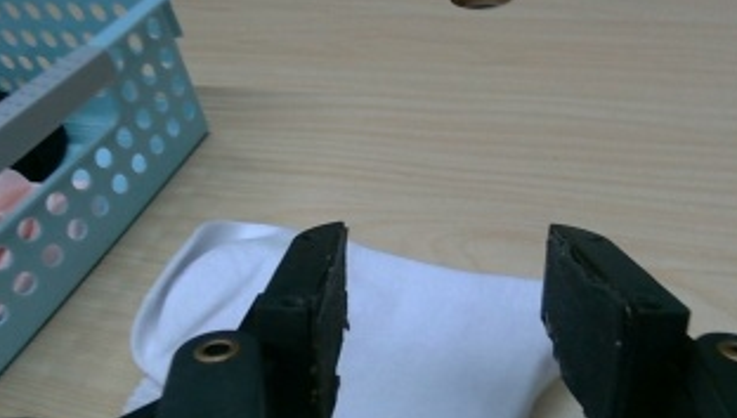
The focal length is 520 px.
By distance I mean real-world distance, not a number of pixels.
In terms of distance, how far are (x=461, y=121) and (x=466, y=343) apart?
0.469ft

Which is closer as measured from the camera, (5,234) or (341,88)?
(5,234)

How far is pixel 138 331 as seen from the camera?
20.9 centimetres

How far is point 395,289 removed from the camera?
0.671 feet

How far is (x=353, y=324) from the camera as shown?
0.20m

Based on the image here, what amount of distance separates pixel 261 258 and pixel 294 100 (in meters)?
0.14

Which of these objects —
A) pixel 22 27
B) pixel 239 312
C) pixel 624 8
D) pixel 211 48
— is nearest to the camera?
pixel 239 312

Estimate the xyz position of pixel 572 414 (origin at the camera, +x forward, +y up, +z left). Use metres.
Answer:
(0.160, -0.067, -0.066)

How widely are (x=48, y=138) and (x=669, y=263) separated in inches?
12.71

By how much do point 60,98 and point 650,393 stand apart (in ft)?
0.69

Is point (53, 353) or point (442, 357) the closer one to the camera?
point (442, 357)

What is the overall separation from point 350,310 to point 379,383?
0.03 meters

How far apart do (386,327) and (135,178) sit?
14.8 cm

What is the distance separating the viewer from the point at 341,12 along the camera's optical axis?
409 mm

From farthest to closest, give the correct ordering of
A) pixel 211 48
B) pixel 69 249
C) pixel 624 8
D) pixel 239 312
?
pixel 211 48, pixel 624 8, pixel 69 249, pixel 239 312

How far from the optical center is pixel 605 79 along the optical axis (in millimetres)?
293

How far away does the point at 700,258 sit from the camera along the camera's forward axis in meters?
0.20

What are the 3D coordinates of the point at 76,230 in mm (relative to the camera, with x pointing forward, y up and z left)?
(233, -10, 127)

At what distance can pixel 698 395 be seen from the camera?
0.195ft

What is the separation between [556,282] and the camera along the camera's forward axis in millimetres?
91

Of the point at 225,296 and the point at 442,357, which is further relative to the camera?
the point at 225,296

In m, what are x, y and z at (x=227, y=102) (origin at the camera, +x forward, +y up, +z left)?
(0.333, 0.067, 0.088)

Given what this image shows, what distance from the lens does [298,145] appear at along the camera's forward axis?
0.948ft
